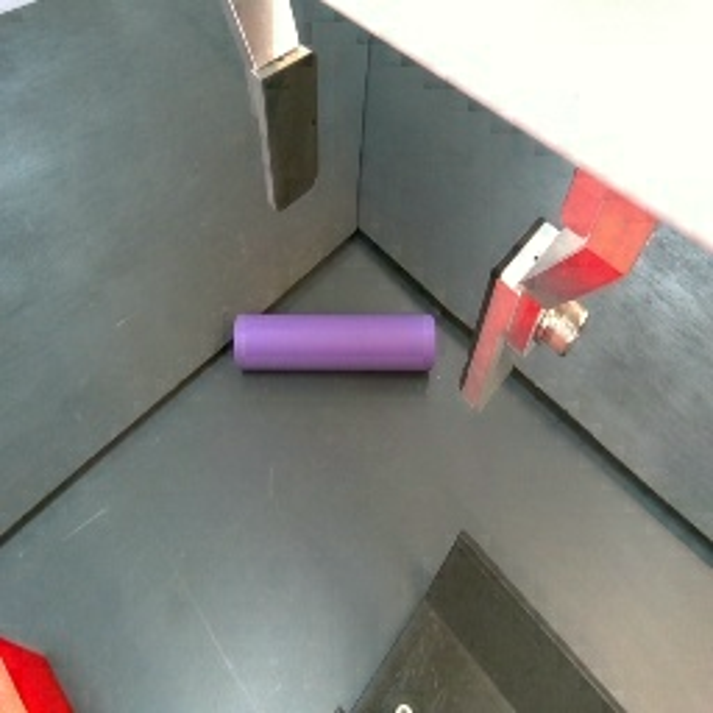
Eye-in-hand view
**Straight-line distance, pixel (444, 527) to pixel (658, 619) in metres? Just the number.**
0.133

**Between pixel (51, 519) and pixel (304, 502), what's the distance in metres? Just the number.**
0.170

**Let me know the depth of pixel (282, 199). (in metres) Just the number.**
0.172

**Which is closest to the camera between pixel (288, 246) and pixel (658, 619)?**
pixel (658, 619)

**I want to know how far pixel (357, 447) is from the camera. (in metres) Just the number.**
0.316

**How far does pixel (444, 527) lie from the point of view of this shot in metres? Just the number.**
0.289

